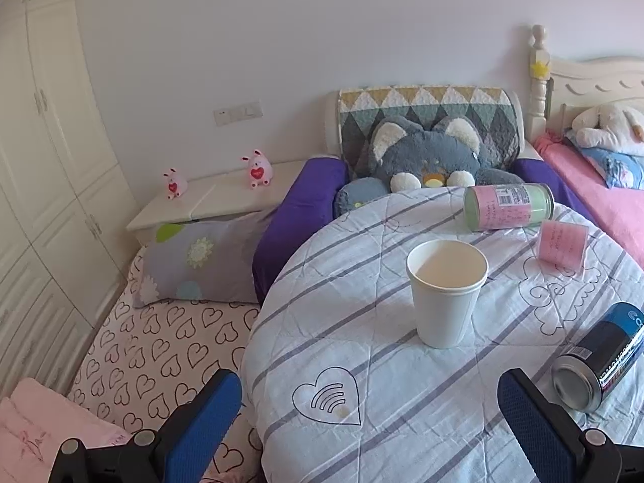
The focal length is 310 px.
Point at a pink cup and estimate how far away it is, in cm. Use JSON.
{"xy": [563, 242], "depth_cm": 34.2}
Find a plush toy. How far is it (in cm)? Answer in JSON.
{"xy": [261, 172], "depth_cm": 119.9}
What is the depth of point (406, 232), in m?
0.458
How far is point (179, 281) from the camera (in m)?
1.013
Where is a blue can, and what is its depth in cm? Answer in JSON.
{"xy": [591, 367], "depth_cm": 20.5}
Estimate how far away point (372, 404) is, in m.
0.273
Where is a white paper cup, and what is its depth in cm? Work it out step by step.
Location: (448, 272)
Edges: (442, 239), (460, 341)
Span in pixels = sqrt((460 - 442)^2 + (341 - 239)^2) = 104 px
Real span ≈ 10.3 cm
Depth = focal length * real span / span in pixels = 310 * 10.3 / 104 = 30.7 cm
